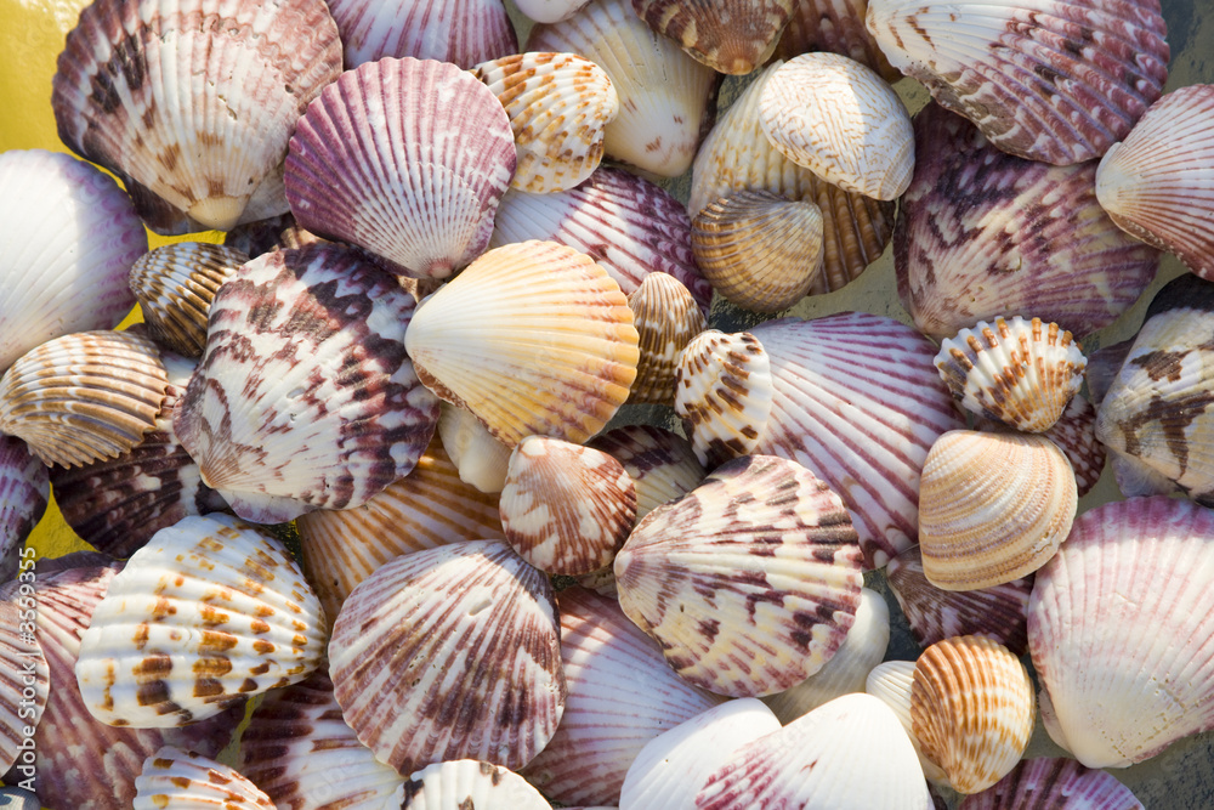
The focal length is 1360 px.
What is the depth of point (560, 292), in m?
0.196
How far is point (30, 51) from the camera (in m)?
0.222
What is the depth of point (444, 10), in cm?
21.1
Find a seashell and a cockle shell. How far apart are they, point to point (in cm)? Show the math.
Seashell: pixel (305, 386), depth ≈ 19.4 cm
Cockle shell: pixel (744, 572), depth ≈ 19.0 cm
Offset in the image plane ≈ 6.7 cm
Depth offset = 19.4 − 19.0 = 0.4 cm
Total distance = √(offset in the image plane² + depth offset²) = √(6.7² + 0.4²) = 6.7 cm
